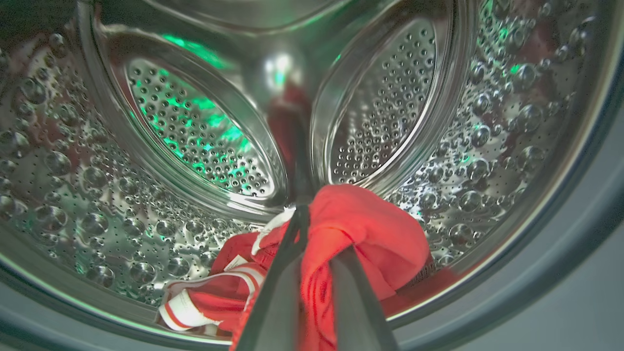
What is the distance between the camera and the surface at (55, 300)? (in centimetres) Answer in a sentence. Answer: The surface at (55, 300) has a depth from the camera of 11.4 centimetres.
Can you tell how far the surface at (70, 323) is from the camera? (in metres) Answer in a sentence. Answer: The surface at (70, 323) appears at a camera distance of 0.115 metres.
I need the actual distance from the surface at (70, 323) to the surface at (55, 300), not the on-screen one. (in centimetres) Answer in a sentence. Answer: The surface at (70, 323) and the surface at (55, 300) are 1.5 centimetres apart.
